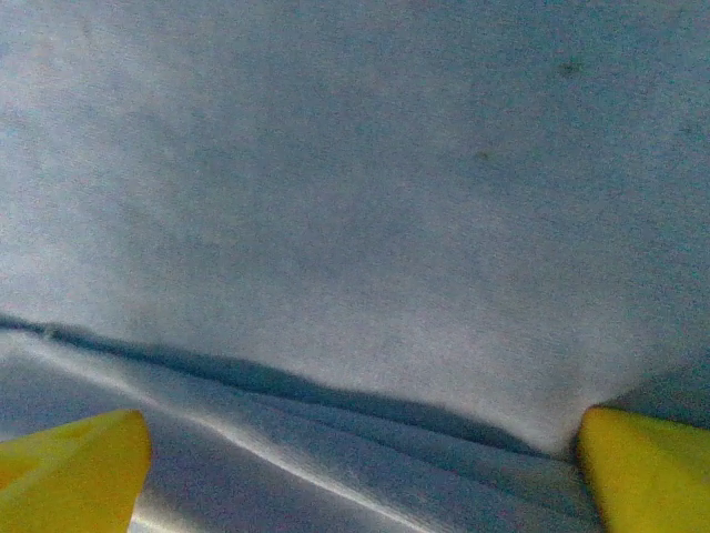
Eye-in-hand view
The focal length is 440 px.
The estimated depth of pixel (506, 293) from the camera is 85 millimeters.
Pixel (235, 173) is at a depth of 87 millimeters.
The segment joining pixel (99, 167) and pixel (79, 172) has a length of 6 millimeters.
